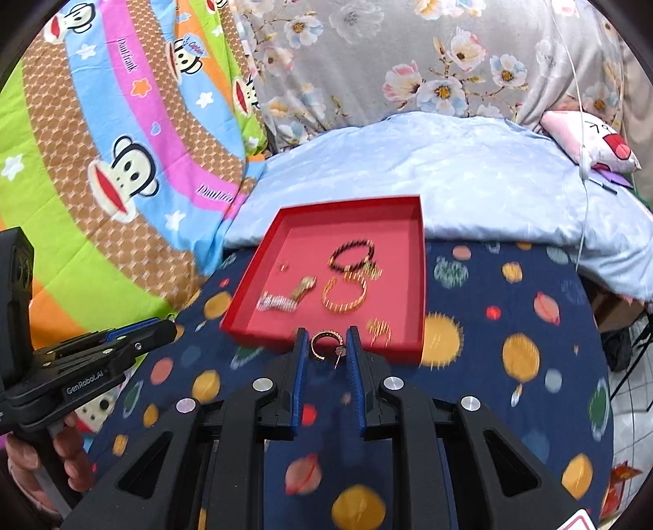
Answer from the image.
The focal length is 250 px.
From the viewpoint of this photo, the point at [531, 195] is 0.38 m away.
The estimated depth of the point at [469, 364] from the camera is 0.22 m.
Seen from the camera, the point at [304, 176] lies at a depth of 0.68 m.
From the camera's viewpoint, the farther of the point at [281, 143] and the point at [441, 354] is the point at [281, 143].
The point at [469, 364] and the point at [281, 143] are 1.21 m apart.
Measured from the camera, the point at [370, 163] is 0.65 m away.
